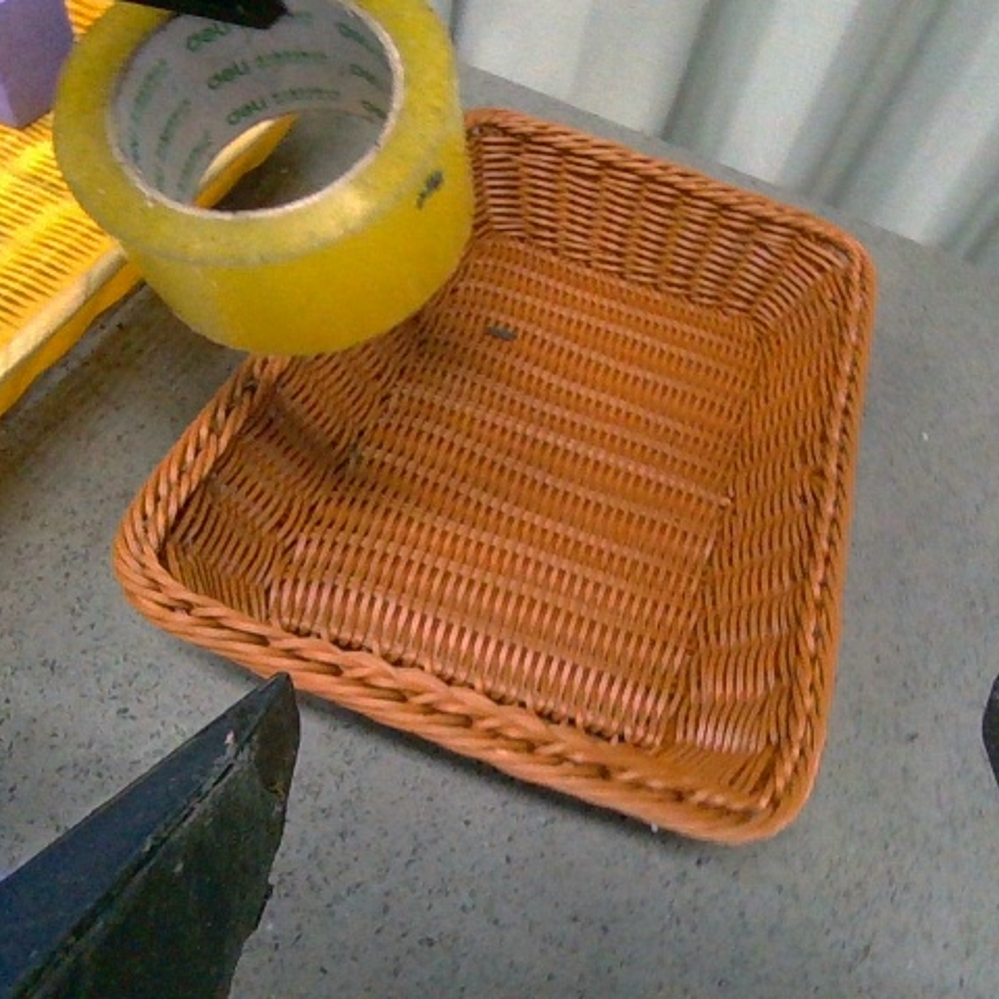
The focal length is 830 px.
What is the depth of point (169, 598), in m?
0.249
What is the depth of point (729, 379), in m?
0.439
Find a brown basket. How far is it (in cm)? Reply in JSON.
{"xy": [531, 529], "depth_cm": 35.8}
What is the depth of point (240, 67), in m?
0.262
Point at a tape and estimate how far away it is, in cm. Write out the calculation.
Pixel: (311, 275)
Endpoints: (70, 182), (470, 172)
Span in pixels = sqrt((470 - 70)**2 + (182 - 172)**2) = 400 px
Physical span ~ 10.6 cm
Distance from the camera = focal length * physical span / span in pixels = 830 * 10.6 / 400 = 22.0 cm
